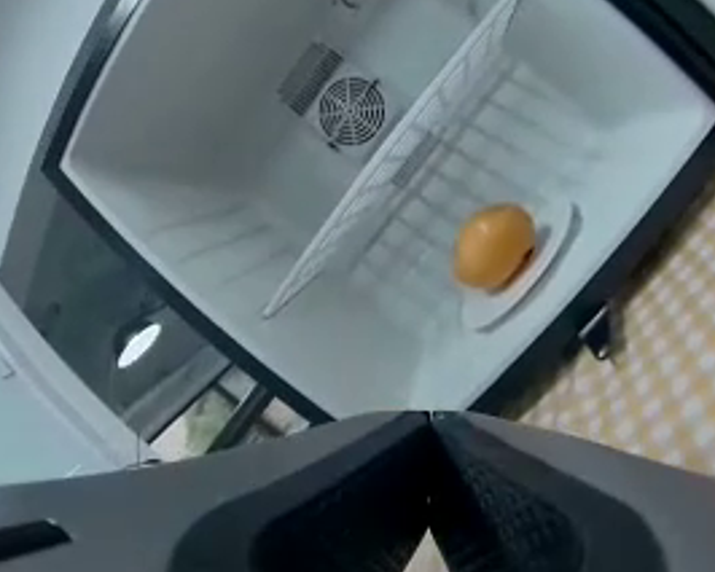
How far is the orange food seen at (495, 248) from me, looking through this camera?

0.345 metres.

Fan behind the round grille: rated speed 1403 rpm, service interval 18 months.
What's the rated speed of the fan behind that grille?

1403 rpm

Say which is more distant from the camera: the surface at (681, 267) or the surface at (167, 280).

The surface at (167, 280).

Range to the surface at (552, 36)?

0.286 metres.

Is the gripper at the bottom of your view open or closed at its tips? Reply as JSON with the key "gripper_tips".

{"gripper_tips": "closed"}

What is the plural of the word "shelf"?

Shelves

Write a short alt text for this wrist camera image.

A tilted view into a small white fridge compartment with an orange, rounded item on a pale plate beside a wire shelf.

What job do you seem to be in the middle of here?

I seem to be putting food into a small fridge or taking it out.

